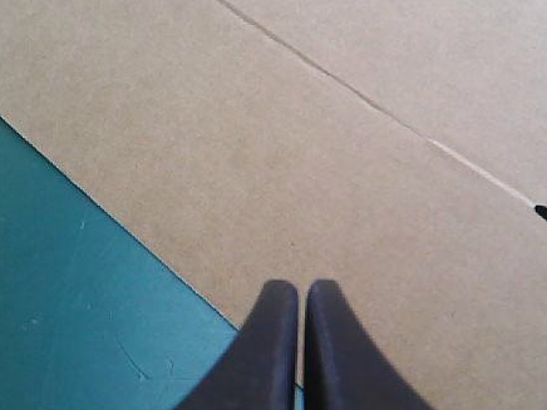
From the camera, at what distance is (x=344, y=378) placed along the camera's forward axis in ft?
0.28

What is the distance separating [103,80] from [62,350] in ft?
0.38

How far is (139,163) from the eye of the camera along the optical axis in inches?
10.23

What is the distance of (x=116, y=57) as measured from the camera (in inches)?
11.05

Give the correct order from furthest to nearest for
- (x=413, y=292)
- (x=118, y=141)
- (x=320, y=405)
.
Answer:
(x=118, y=141) → (x=413, y=292) → (x=320, y=405)

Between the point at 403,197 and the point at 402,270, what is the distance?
28mm

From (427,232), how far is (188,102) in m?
0.11

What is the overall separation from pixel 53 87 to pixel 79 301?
10.1 cm

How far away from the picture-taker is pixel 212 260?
9.48 inches

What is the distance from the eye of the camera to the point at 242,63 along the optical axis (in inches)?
10.45

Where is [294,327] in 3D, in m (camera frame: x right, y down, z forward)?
(0.003, 0.019, 0.100)

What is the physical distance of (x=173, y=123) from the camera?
26.2 centimetres

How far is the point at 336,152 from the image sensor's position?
0.24 meters

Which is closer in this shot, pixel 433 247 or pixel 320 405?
pixel 320 405

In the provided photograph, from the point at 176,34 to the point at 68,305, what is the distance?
12.5 centimetres

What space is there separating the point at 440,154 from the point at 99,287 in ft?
0.46

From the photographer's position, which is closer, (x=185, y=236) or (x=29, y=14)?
(x=185, y=236)

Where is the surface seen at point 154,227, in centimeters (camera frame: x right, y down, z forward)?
(-4.7, 0.9, 25.0)

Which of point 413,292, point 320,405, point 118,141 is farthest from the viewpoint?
point 118,141

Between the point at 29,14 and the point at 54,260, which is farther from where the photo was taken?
the point at 29,14

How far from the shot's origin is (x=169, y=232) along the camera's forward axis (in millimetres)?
248

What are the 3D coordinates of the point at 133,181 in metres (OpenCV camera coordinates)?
(-0.058, -0.010, 0.258)

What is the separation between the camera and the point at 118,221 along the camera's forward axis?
9.95 inches
